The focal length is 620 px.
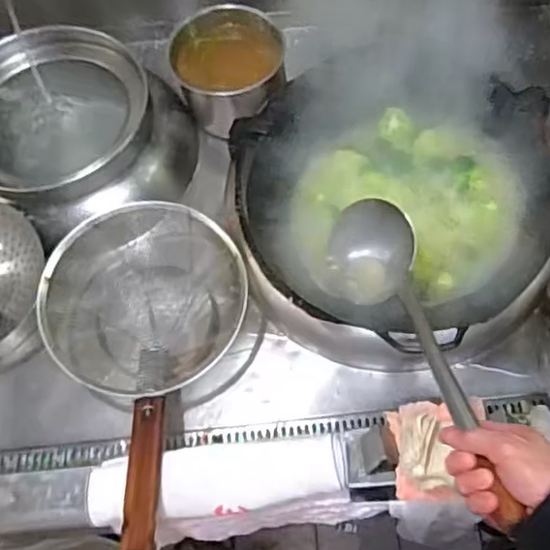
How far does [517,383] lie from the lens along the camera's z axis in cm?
87.1

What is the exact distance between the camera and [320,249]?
0.88 m

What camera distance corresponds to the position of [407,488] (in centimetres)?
74.6

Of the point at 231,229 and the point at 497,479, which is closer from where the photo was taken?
the point at 497,479

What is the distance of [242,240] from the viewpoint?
947mm

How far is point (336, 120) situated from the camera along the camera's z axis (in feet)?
2.96

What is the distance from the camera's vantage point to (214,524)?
2.670ft

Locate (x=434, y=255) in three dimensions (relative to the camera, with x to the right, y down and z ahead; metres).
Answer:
(0.227, -0.027, 0.850)

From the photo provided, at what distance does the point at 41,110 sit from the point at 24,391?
0.44 m

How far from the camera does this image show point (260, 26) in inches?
42.13

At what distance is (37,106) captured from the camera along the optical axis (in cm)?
105.9

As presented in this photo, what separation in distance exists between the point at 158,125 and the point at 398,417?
2.089 feet

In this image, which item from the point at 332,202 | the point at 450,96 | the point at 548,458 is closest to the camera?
the point at 548,458

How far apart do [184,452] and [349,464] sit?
0.21 meters

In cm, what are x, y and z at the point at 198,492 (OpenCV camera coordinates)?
(-9.4, 27.9, 79.4)

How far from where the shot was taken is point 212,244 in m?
0.99

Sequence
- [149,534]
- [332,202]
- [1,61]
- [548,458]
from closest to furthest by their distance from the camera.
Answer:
[548,458] → [149,534] → [332,202] → [1,61]

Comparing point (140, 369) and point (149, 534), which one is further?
point (140, 369)

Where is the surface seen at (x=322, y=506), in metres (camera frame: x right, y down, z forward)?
(0.064, 0.306, 0.792)

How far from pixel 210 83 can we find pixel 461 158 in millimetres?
451

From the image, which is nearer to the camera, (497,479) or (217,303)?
(497,479)

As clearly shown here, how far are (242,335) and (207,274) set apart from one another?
110 millimetres

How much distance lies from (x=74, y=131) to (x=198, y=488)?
0.63 m
